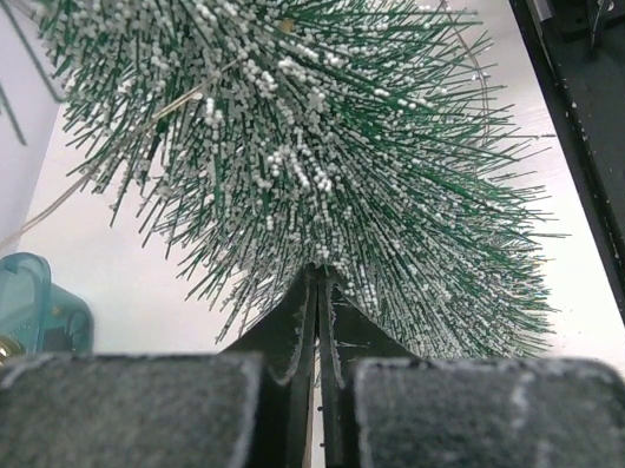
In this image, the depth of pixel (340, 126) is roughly 14 centimeters.
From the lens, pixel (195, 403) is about 3 centimeters away.
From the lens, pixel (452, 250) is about 17 centimeters away.
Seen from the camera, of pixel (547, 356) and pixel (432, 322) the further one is pixel (547, 356).
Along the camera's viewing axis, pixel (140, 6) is 11 centimeters out.
